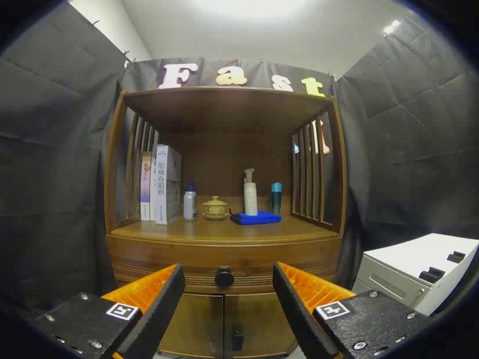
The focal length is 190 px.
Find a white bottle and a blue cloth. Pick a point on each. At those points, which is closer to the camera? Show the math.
White bottle: pixel (249, 187), depth: about 65.1 cm
Blue cloth: pixel (265, 217), depth: about 56.9 cm
Depths: 56.9 < 65.1
Closer to the camera: blue cloth
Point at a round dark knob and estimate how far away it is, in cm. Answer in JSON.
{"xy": [224, 277], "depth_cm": 32.0}
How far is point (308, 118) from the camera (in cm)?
53.6
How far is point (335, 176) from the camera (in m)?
0.408
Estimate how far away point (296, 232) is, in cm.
44.9
